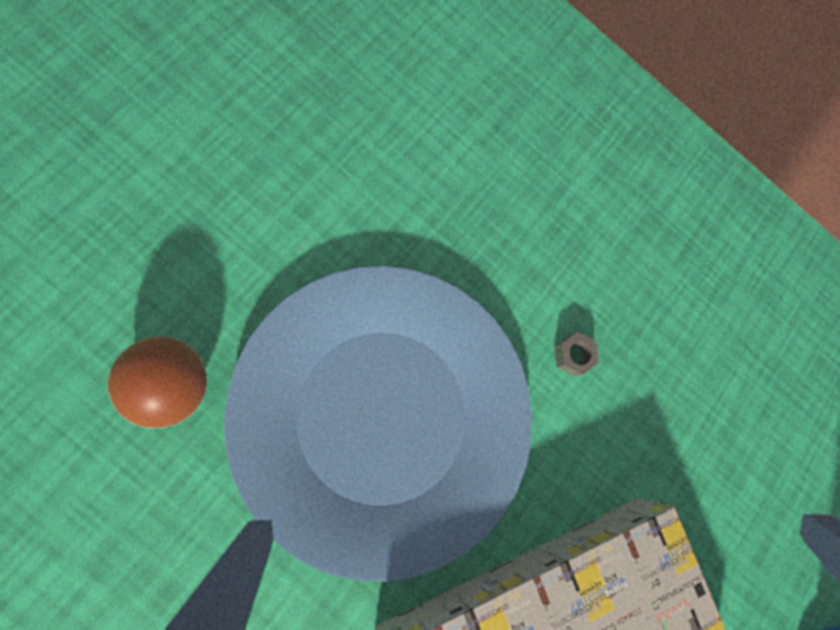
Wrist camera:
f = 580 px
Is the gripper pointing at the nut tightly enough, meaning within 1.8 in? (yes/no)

No.

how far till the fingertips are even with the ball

7.3 in.

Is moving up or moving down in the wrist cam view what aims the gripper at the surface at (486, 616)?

Down.

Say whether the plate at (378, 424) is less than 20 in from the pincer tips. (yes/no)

Yes.

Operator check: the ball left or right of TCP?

Left.

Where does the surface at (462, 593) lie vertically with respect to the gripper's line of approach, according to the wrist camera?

Down: 7.2 in.

